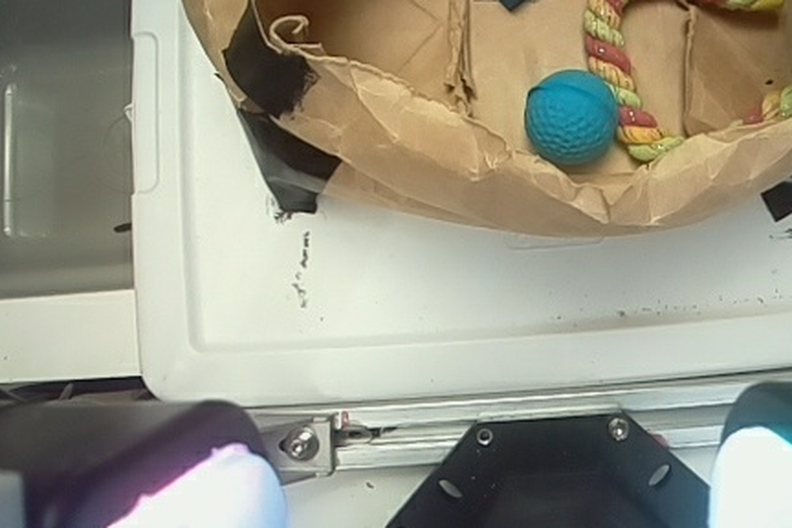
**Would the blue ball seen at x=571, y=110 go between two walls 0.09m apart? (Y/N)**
Y

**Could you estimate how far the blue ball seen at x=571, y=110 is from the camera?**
0.253m

